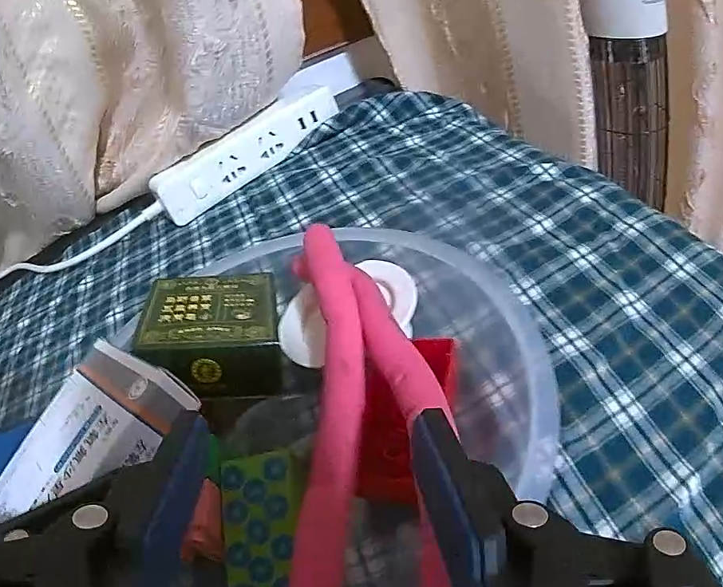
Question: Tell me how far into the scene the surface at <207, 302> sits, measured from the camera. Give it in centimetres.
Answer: About 22.7 centimeters from the camera.

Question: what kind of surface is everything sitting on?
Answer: it's a surface covered with a dark blue-green and white plaid cloth.

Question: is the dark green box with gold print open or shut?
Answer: shut

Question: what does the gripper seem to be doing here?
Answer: handling a bent pink rod at a clear tub

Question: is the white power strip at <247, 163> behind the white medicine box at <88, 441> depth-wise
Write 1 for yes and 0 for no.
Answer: 1

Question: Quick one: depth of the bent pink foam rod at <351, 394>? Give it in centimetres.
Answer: Estimated at 16.6 centimeters.

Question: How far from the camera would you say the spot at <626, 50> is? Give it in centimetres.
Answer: I'd estimate 42.6 centimeters.

